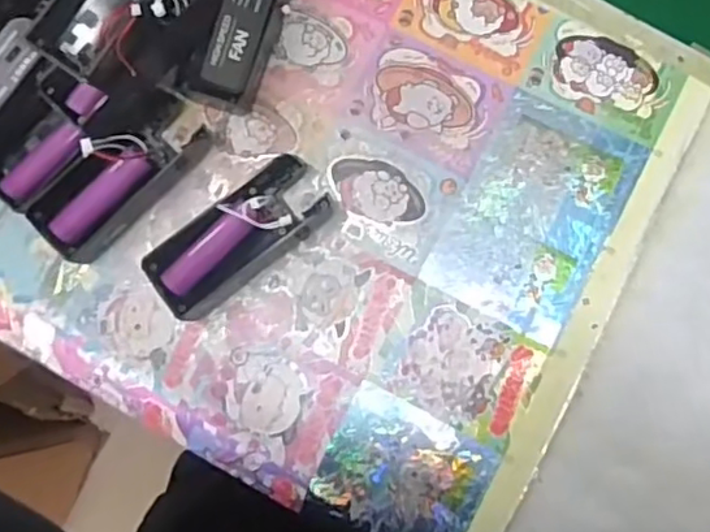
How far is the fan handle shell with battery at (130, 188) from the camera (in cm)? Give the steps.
Endpoints: (47, 242), (194, 104)
Actual size ≈ 12.1 cm
Size in the image = √((194 − 47)² + (242 − 104)²) = 202 px
Focal length ≈ 720 px
Depth = focal length × actual size / size in the image = 720 × 12.1 / 202 = 43.1 cm
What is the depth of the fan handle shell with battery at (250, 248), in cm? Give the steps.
Endpoints: (159, 296), (315, 178)
Actual size ≈ 11.6 cm
Size in the image = √((315 − 159)² + (296 − 178)²) = 196 px
Depth = focal length × actual size / size in the image = 720 × 11.6 / 196 = 42.6 cm
